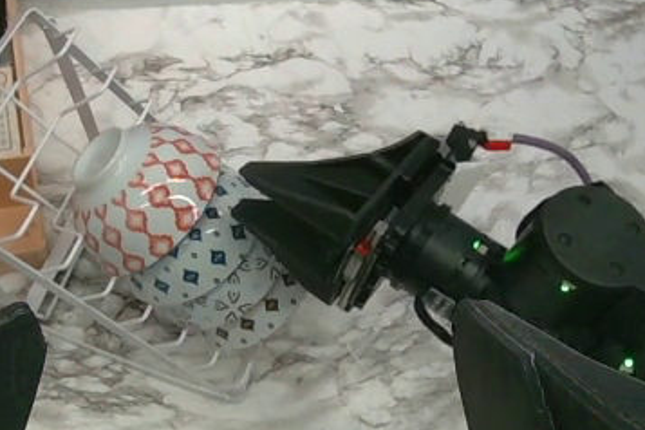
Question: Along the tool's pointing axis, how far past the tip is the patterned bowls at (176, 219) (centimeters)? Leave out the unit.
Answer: 20.9

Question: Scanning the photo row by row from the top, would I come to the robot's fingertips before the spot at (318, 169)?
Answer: no

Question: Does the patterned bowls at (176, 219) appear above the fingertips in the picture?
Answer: yes

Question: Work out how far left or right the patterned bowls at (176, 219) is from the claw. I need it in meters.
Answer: 0.057 to the left

